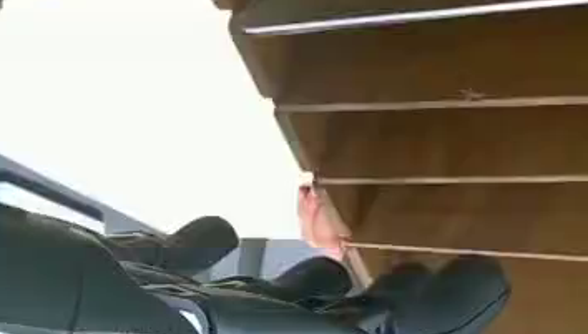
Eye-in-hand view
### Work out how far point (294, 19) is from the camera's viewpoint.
Somewhere near 10 centimetres.

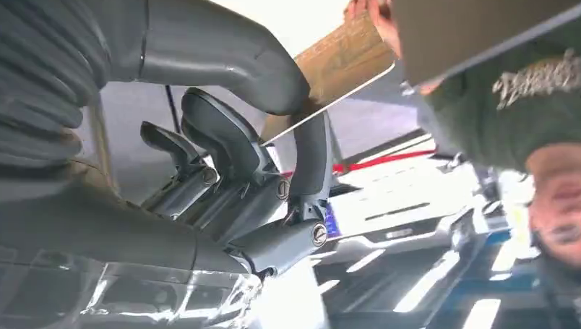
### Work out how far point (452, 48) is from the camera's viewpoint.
Somewhere near 26 centimetres.

